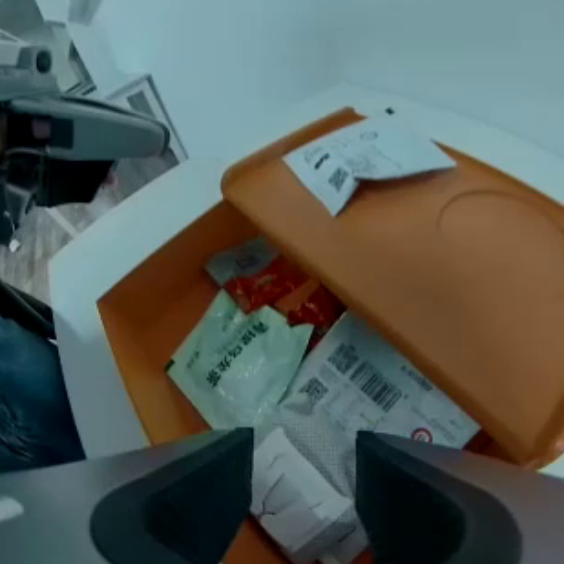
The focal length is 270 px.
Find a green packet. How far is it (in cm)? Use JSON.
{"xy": [243, 355], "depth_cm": 17.4}
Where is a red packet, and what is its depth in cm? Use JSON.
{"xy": [263, 285], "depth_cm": 20.2}
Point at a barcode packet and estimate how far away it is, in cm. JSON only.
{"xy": [380, 382], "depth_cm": 15.1}
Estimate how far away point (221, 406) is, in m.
0.165
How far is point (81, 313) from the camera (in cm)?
24.8
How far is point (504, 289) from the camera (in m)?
0.115
